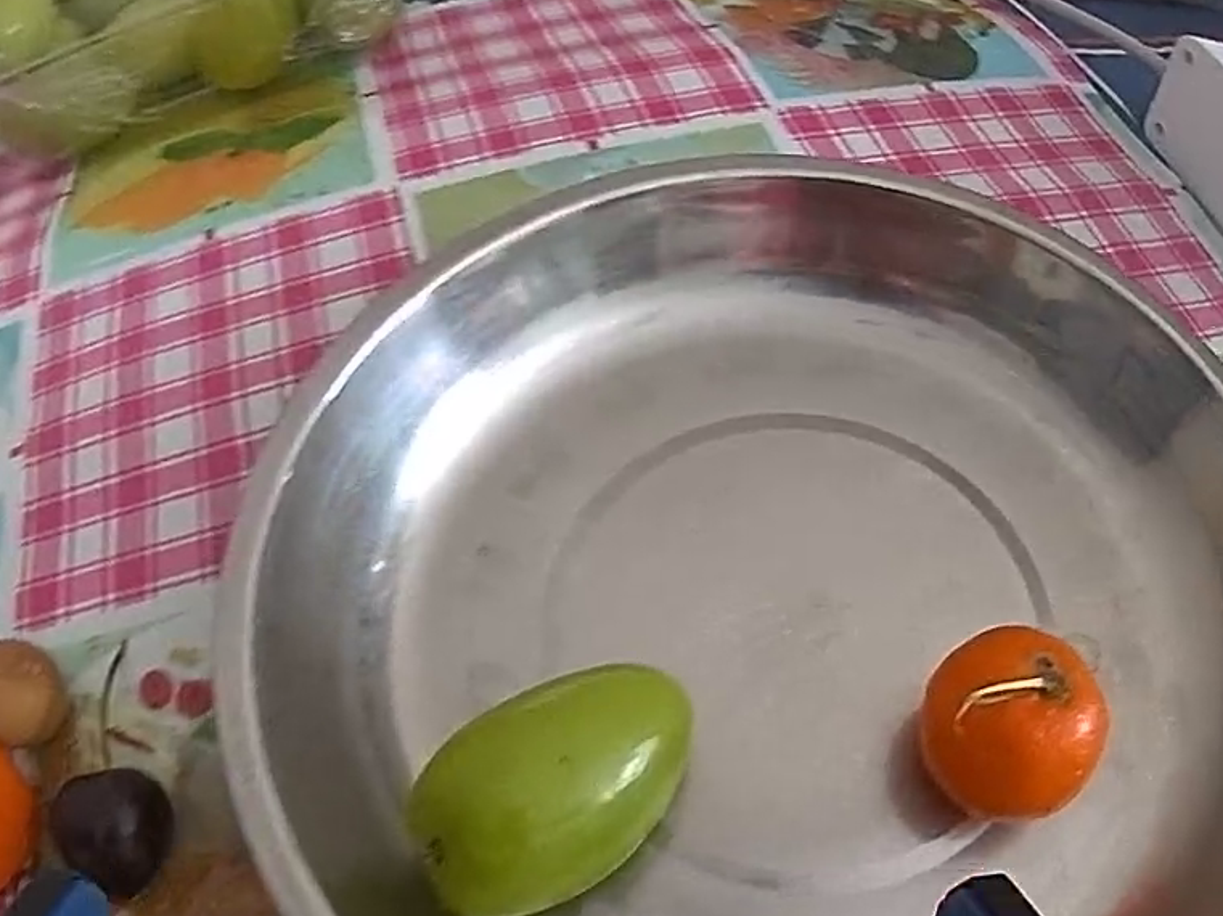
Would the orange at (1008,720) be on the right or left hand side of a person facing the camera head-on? left
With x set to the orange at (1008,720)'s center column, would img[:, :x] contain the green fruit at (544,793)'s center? yes
